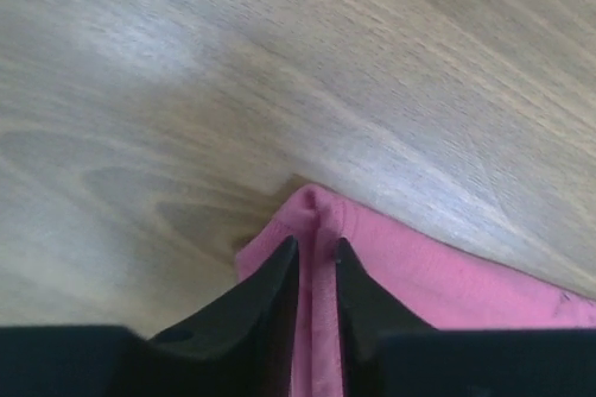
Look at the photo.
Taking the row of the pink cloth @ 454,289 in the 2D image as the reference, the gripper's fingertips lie above it.
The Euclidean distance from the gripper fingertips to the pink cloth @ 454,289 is 65 mm.
